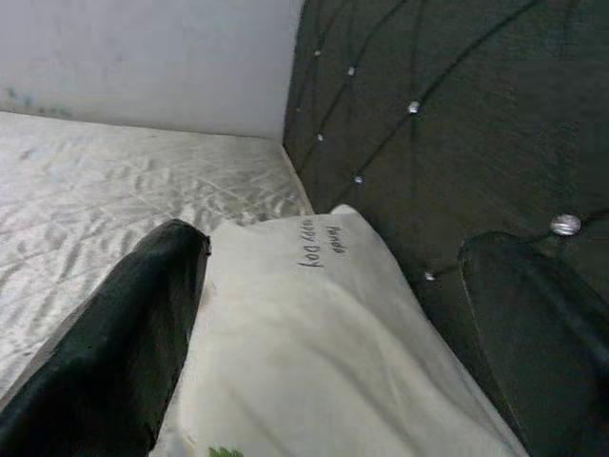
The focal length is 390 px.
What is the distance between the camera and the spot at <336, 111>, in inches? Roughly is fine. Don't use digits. thirty-three inches
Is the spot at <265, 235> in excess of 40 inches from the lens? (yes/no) no
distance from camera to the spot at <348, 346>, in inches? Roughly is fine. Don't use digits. fifteen inches
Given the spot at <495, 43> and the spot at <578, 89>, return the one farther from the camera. the spot at <495, 43>
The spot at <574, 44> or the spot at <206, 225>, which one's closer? the spot at <574, 44>
